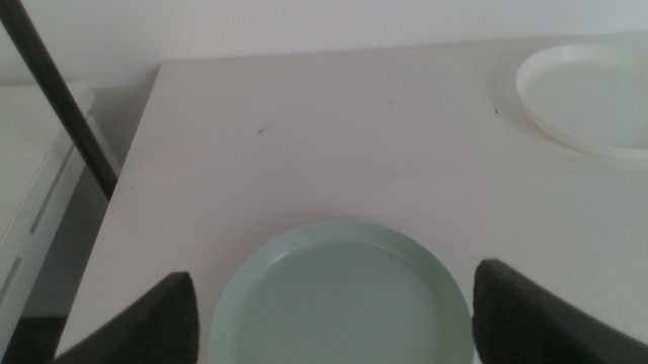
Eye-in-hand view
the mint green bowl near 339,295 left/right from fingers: 9 mm to the right.
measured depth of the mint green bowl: 361 mm.
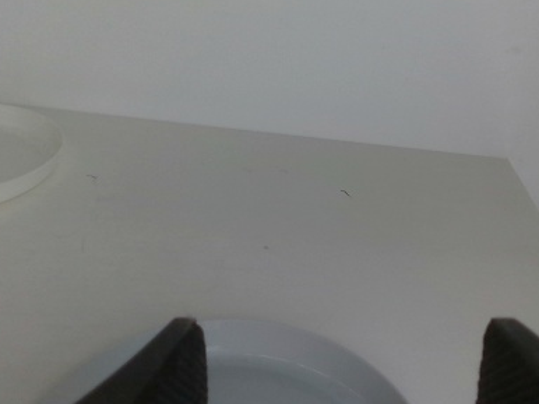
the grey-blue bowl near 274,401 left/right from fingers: 28 mm to the left.
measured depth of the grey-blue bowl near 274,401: 323 mm.
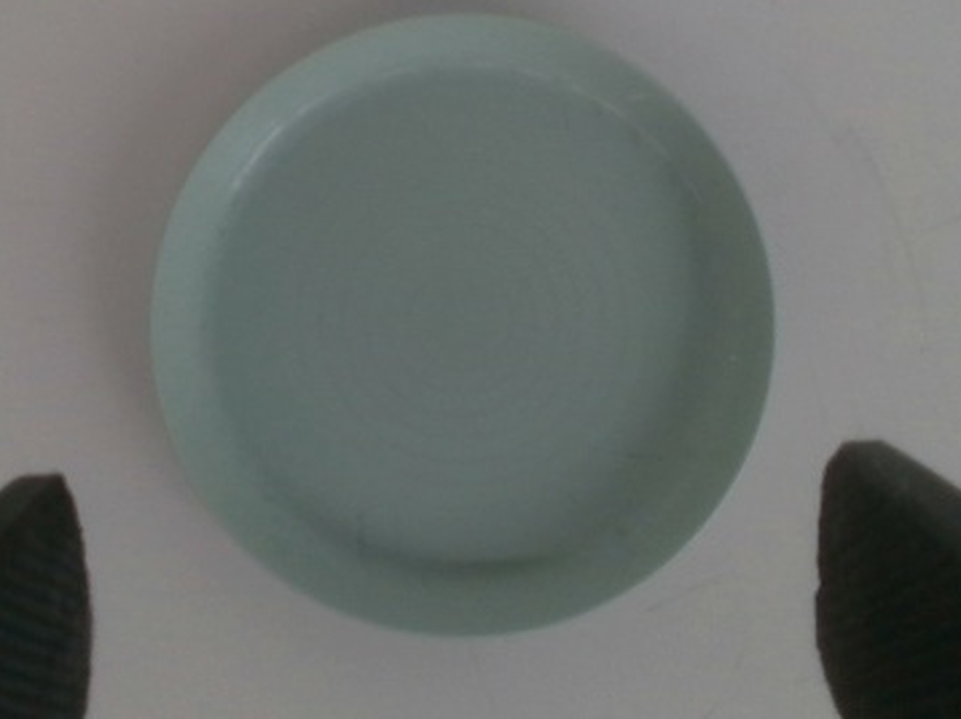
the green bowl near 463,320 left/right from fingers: 9 mm to the right.
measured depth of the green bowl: 376 mm.
